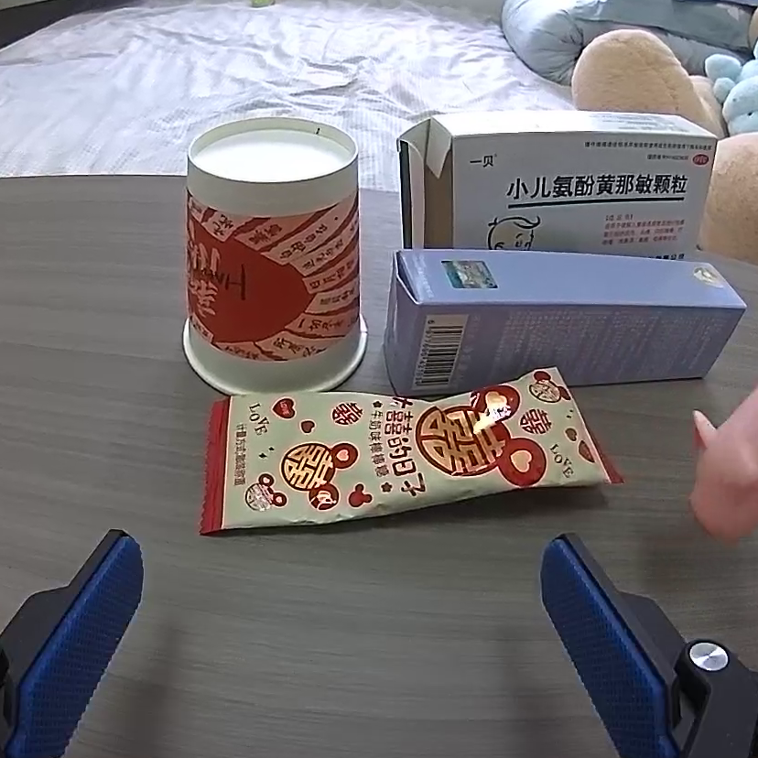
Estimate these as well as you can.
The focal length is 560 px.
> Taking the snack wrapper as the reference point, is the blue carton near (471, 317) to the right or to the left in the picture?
right
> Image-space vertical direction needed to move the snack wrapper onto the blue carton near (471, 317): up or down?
up
